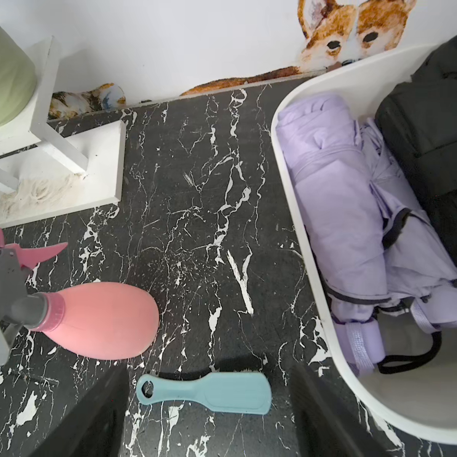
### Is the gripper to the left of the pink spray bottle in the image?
no

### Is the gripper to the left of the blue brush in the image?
yes

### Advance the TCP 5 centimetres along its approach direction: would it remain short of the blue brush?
yes

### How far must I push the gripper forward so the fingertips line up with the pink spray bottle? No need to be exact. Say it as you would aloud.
thirteen centimetres

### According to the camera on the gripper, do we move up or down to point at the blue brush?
down

